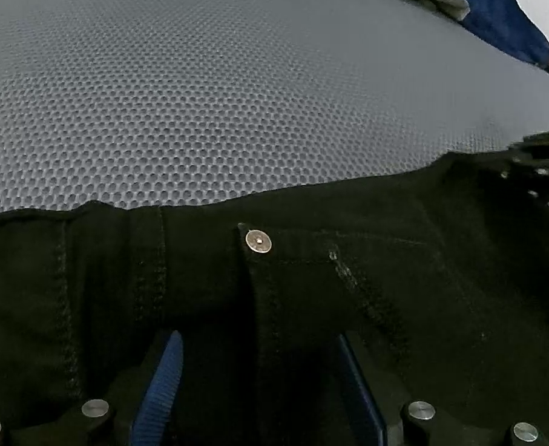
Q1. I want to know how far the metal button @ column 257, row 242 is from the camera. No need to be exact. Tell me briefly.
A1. Depth: 137 millimetres.

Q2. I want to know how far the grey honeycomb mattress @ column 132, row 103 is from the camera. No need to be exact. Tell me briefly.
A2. Depth: 193 millimetres.

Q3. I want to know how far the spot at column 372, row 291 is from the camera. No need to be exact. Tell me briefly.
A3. Depth: 151 millimetres.

